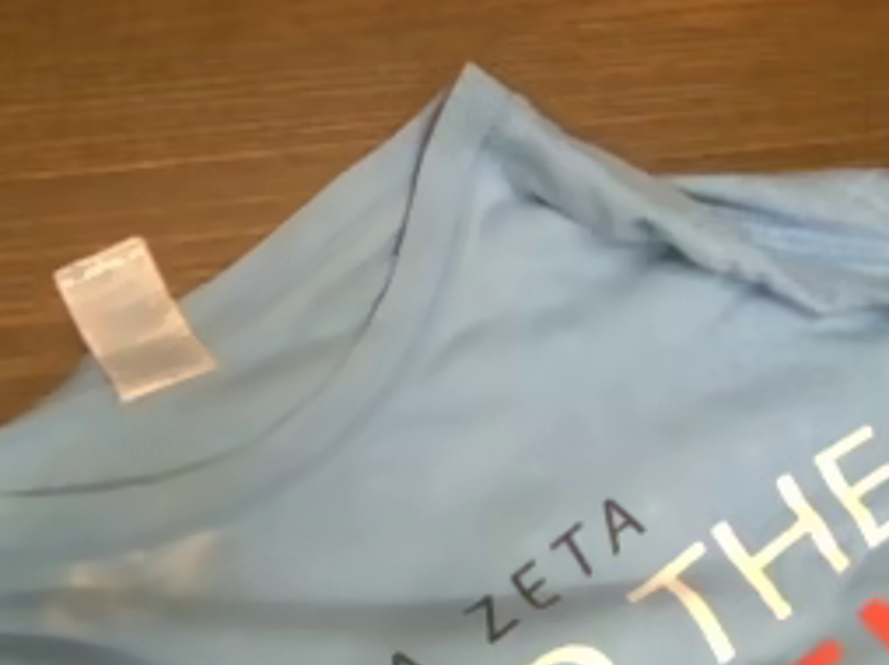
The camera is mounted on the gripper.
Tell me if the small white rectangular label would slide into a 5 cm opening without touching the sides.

yes

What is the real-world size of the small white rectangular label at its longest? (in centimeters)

4.4 cm

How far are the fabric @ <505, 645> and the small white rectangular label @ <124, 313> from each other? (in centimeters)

14.2 cm

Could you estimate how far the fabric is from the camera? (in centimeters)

31.9 cm

